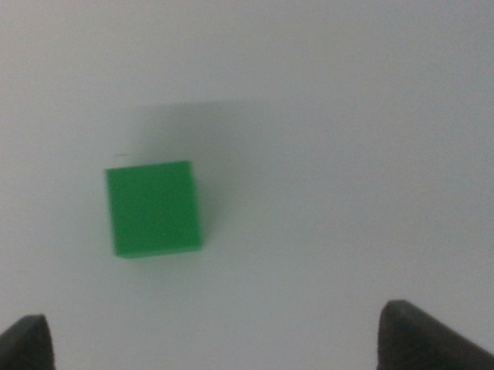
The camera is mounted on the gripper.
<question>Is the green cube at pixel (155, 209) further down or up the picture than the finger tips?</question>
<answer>Up.</answer>
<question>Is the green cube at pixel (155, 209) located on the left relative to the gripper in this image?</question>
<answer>Yes</answer>
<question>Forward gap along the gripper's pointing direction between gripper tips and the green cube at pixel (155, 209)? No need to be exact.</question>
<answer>About 17 centimeters.</answer>
